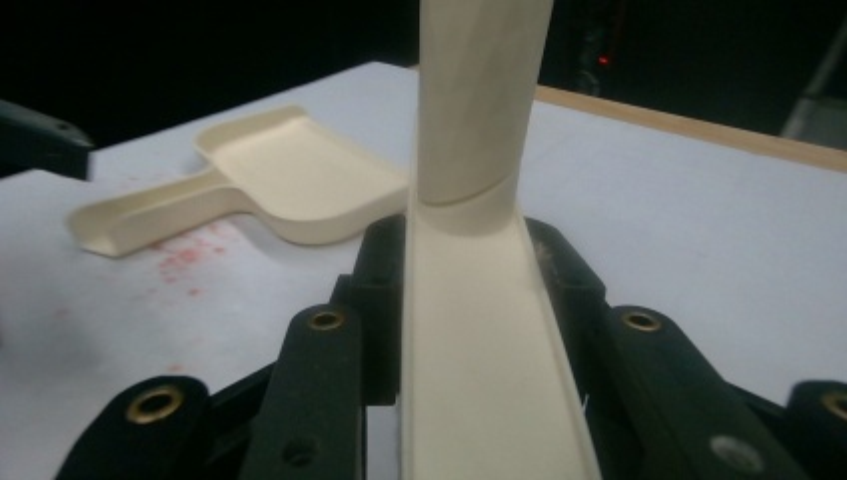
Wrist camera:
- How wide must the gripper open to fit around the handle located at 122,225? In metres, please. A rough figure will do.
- 0.03 m
